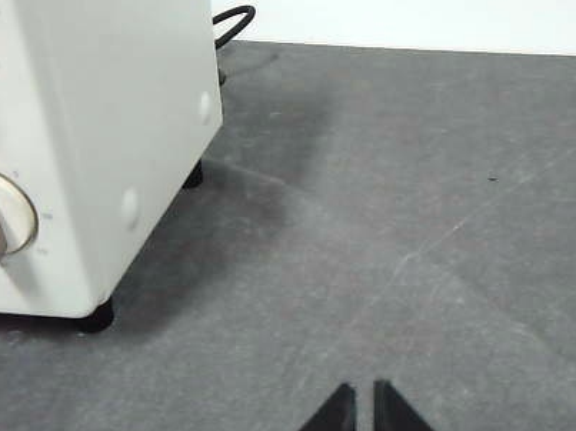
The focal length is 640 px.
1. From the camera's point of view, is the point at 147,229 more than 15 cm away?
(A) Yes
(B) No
A
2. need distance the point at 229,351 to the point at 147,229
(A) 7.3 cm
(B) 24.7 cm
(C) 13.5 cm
A
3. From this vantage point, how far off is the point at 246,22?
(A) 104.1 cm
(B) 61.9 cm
B
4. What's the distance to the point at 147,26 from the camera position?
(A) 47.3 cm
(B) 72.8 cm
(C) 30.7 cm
C
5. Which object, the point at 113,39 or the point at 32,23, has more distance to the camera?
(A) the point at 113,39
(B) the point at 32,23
A
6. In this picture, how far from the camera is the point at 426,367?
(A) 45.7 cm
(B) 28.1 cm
B
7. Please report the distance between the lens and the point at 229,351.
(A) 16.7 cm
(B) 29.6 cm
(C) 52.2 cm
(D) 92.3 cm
B
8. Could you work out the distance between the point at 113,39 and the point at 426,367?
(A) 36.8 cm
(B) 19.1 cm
B
